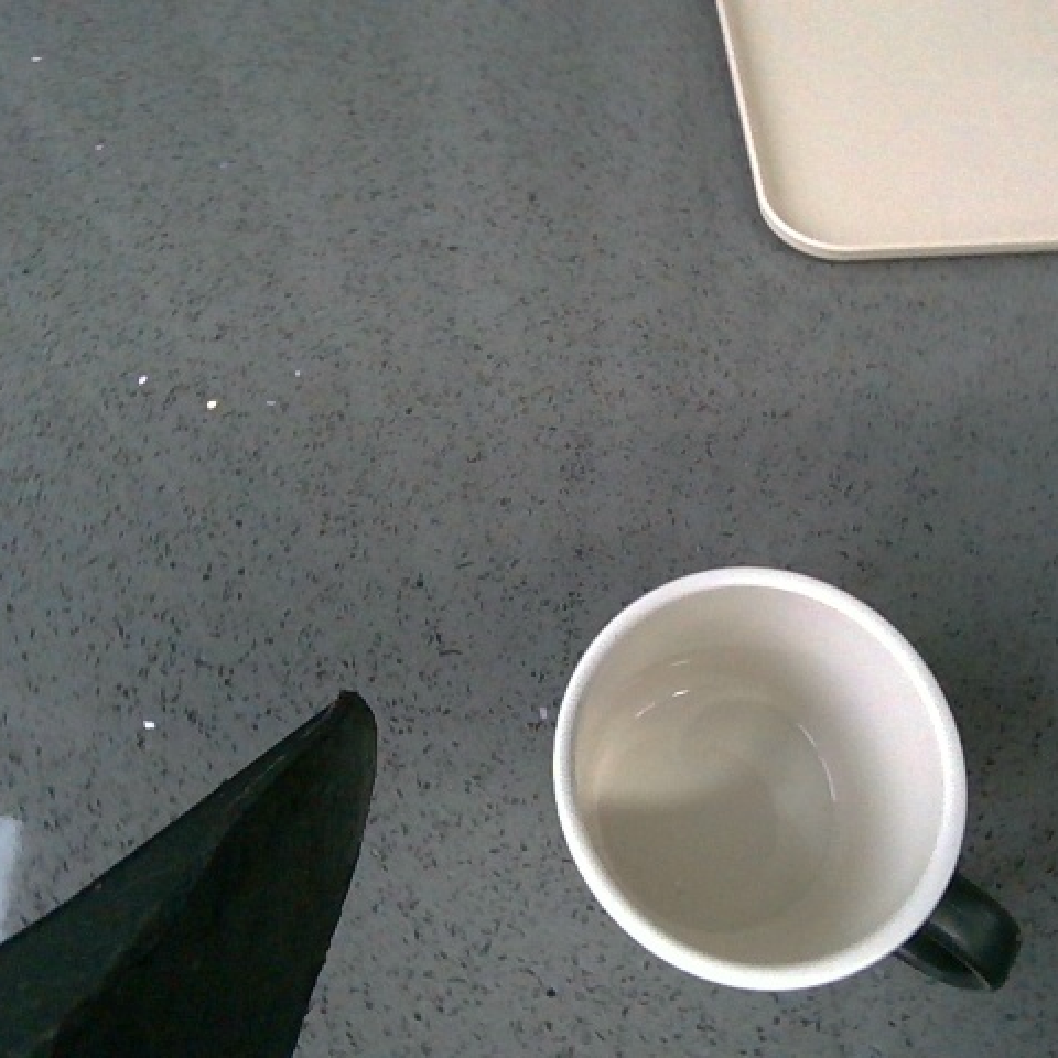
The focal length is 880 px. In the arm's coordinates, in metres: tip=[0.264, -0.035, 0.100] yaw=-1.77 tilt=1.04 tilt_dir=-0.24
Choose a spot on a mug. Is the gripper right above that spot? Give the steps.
Mug: at (761, 759)
Spot straight below the gripper: (625, 915)
Error right in the image ≈ 0.042 m
Error up in the image ≈ 0.046 m
Image right, in the arm's axes = (cos(yaw), sin(yaw)) = (cos(-1.77), sin(-1.77)) = (-0.198, -0.980)
Image up, in the arm's axes = (-sin(yaw), cos(yaw)) = (0.980, -0.198)
Move = error right * image right + error up * image up = 0.042 * (-0.198, -0.980) + 0.046 * (0.980, -0.198) = (0.037, -0.050) m
Goal = tip + move = (0.264, -0.035) + (0.037, -0.050) = (0.301, -0.085) m
Distance to move = sqrt(0.037^2 + (-0.050)^2) = 0.062 m
Lined up (within 0.02 m)? 0.062 >= 0.02, so no
